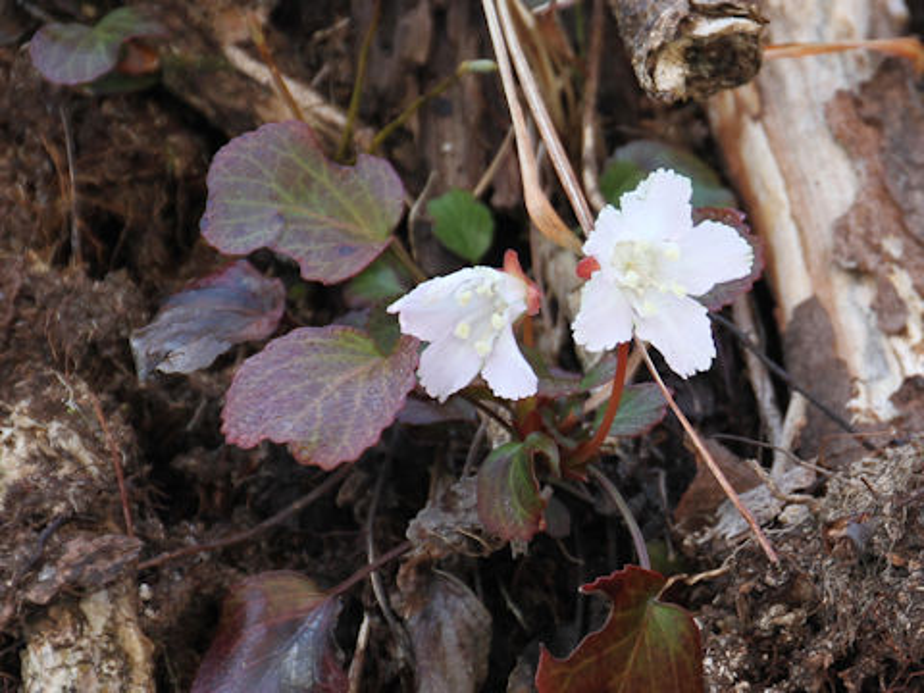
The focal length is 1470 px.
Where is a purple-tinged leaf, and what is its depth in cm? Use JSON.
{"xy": [301, 203], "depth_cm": 26.8}
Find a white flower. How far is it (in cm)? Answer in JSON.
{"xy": [657, 274], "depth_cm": 22.4}
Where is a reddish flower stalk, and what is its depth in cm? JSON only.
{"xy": [611, 407], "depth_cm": 24.0}
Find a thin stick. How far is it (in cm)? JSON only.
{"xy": [709, 459], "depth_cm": 24.8}
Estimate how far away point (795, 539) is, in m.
0.25
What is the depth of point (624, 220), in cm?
22.2
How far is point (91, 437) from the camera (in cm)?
26.2
